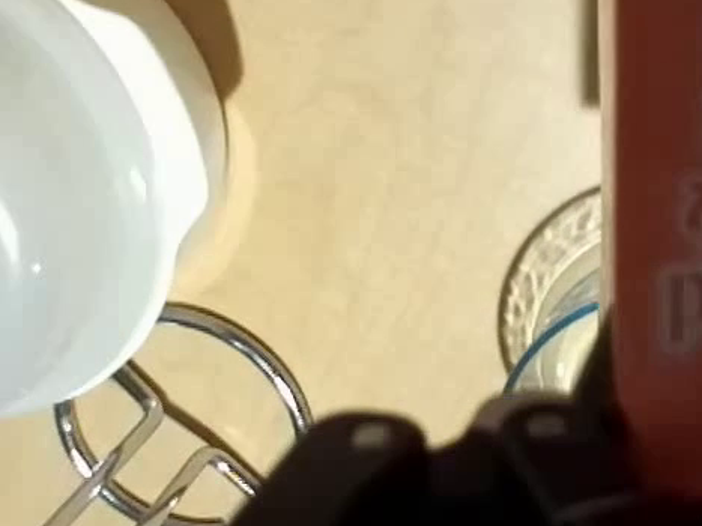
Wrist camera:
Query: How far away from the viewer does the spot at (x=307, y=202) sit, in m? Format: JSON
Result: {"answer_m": 0.519}
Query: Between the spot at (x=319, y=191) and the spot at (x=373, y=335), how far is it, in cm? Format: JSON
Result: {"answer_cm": 7.6}
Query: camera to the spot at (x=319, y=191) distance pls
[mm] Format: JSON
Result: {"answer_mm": 515}
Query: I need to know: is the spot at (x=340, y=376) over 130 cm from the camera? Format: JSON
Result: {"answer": false}
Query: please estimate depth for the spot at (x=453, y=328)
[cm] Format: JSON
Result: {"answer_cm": 52.3}
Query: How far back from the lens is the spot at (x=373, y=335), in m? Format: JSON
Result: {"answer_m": 0.538}
